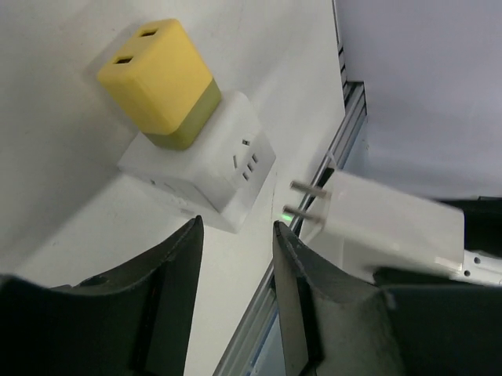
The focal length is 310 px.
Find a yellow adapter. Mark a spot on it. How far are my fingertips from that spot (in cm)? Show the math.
Where the fingertips would meet: pixel (237, 226), depth: about 14.9 cm
Yellow adapter: pixel (158, 77), depth: about 12.6 cm
Forward = object depth - fingertip depth = 12.6 - 14.9 = -2.3 cm
Right of the fingertips: about -3.2 cm
Down from the fingertips: about -6.4 cm
Distance = sqrt(forward^2 + right^2 + down^2) = sqrt((-2.3)^2 + (-3.2)^2 + (-6.4)^2) = 7.5 cm
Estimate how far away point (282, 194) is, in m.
0.356
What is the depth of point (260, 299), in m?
0.351
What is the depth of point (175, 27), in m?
0.128
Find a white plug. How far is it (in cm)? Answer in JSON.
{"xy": [213, 179], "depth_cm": 15.2}
